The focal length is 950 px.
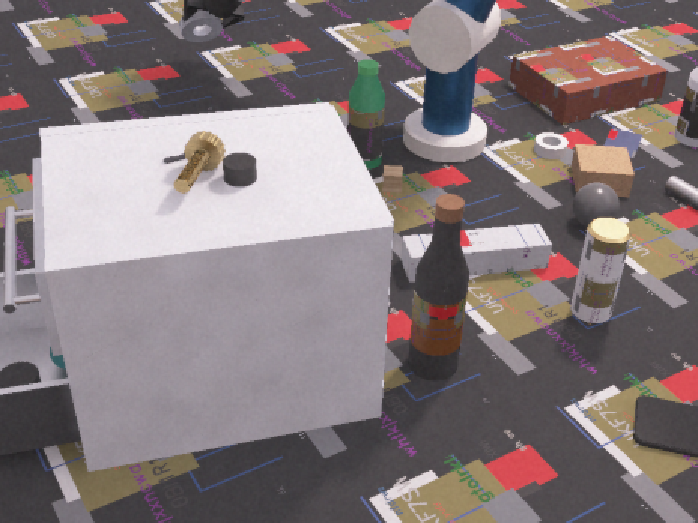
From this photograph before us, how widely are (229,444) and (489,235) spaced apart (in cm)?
46.7

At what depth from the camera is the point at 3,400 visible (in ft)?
3.083

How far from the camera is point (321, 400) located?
3.331 ft

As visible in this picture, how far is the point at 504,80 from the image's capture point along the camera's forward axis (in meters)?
1.739

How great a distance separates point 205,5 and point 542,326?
82.9 cm

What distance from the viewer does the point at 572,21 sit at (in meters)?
1.970

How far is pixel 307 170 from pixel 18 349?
405 mm

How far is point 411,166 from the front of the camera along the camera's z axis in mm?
1487

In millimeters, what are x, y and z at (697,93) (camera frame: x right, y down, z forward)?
(568, -274, 1515)

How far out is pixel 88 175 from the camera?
3.136 ft

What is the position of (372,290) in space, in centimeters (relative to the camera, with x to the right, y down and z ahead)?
(2.3, 2.9, 94.1)

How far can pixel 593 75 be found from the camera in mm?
1629

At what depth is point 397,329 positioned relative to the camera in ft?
3.852

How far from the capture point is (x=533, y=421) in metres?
1.054

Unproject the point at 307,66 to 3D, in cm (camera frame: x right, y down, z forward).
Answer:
(-7.5, -35.7, 175.4)

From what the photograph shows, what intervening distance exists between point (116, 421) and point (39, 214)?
0.709ft

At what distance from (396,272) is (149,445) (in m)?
0.424
